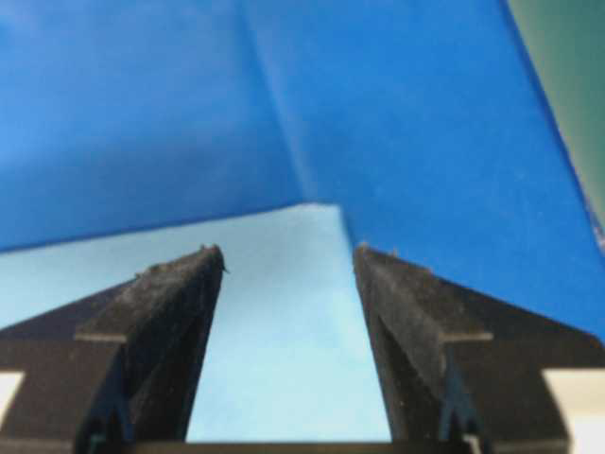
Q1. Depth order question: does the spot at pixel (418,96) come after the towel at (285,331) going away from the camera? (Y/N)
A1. Y

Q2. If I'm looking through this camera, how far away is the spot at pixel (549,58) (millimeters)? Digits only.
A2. 381

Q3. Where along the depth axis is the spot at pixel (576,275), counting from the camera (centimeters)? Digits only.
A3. 32.9

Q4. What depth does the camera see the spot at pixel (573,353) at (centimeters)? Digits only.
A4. 8.2

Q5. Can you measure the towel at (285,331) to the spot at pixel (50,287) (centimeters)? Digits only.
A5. 11.0

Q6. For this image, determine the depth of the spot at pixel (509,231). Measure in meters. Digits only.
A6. 0.332

